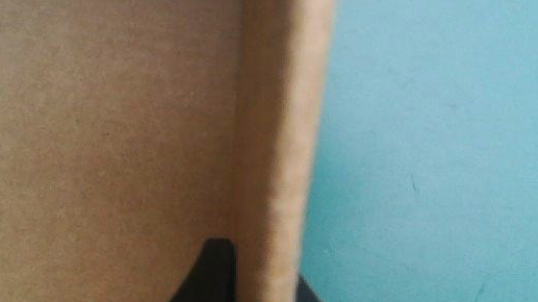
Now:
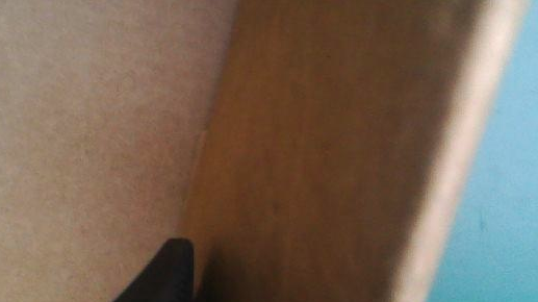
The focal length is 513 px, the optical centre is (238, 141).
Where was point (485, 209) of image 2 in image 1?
[411, 181]
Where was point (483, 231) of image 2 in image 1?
[412, 197]
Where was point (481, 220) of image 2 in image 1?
[409, 189]
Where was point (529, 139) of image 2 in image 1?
[432, 128]
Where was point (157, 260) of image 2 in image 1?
on the gripper
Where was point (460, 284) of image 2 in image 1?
[402, 239]
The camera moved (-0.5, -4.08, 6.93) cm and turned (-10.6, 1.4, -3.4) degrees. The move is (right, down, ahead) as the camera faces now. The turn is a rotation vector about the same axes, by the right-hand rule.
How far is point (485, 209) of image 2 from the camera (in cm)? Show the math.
In image 1: (411, 181)
Lens distortion: small
Without the rotation = (411, 181) rotated by (10.6, -1.4, 3.4) degrees = (397, 96)
Parallax in y = 96 - 209 = -113 px
Pixels from centre = 96 - 141 = -45 px
Depth = (focal length * move down - pixels from centre * move ahead) / parallax = (513 * (-4.08) - (-45) * 6.93) / (-113) = (-2093.04 - (-311.85)) / (-113) = -1781.19 / (-113) = 15.8 cm
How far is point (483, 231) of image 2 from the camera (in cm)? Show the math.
In image 1: (412, 197)
Lens distortion: small
Without the rotation = (412, 197) rotated by (10.6, -1.4, 3.4) degrees = (397, 112)
Parallax in y = 112 - 231 = -119 px
Pixels from centre = 112 - 141 = -29 px
Depth = (focal length * move down - pixels from centre * move ahead) / parallax = (513 * (-4.08) - (-29) * 6.93) / (-119) = (-2093.04 - (-200.97)) / (-119) = -1892.07 / (-119) = 15.9 cm
